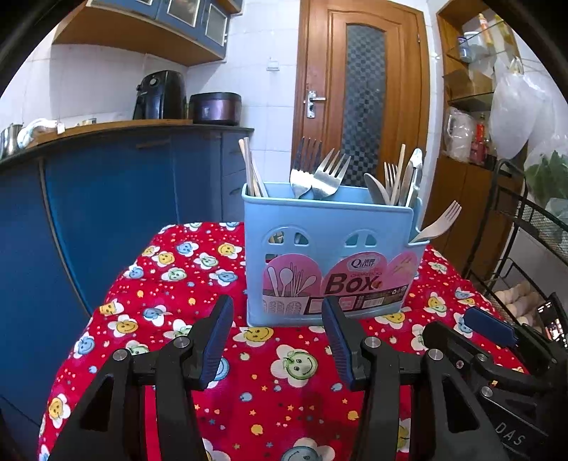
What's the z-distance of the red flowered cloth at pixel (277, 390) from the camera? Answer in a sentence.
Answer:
The camera is 15.0 centimeters from the red flowered cloth at pixel (277, 390).
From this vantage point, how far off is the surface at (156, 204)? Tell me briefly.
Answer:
61.9 centimeters from the camera.
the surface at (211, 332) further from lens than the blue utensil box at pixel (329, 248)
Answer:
No.
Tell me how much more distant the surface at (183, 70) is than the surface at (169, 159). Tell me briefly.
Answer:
44.4 centimeters behind.
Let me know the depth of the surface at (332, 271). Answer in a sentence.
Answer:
I'd estimate 18.1 centimeters.
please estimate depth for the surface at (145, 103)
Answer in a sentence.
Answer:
It's about 67.0 centimeters away.
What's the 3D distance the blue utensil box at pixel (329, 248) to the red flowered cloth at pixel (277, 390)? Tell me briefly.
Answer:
About 12.5 centimeters.
